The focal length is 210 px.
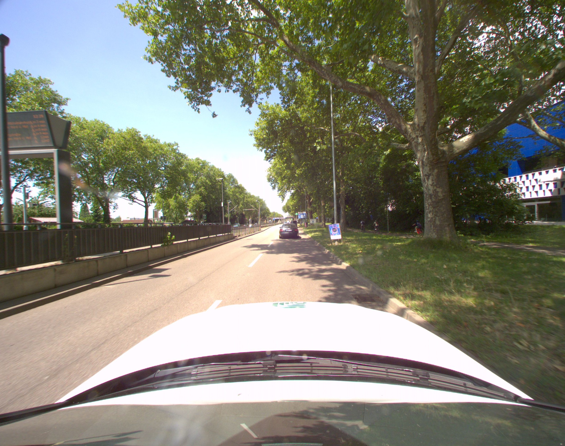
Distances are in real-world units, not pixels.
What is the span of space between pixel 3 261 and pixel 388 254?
30.5ft

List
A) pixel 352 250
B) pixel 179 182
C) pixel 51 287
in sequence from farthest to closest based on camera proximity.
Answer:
1. pixel 179 182
2. pixel 352 250
3. pixel 51 287

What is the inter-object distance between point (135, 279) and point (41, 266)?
174 cm

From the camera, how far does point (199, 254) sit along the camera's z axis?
9632 mm

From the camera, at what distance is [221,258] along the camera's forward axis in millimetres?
8689

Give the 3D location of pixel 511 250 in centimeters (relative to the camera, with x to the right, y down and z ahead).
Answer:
(819, 103, 769)

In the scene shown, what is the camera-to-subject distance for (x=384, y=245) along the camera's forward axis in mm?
9014

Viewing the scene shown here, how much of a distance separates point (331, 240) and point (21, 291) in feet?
41.7

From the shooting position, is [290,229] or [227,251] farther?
[290,229]

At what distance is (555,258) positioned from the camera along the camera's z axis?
600 centimetres

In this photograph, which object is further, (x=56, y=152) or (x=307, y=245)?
(x=307, y=245)

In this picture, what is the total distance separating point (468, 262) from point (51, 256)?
9849 mm

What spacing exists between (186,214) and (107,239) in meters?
72.0

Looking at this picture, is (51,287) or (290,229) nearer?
(51,287)

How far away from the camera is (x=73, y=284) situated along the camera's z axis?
15.6 feet

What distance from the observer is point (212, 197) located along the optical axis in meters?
62.9

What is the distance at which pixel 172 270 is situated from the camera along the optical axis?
6534mm

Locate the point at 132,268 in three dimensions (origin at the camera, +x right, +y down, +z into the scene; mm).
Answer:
(-4618, 1390, 6353)

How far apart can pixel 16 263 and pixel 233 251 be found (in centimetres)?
721

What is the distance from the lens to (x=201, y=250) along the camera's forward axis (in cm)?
1109

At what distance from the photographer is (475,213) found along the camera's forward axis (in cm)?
2323

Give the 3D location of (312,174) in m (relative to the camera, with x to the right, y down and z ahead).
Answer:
(2.02, -3.61, 16.22)

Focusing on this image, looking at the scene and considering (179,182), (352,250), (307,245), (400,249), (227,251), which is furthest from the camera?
(179,182)
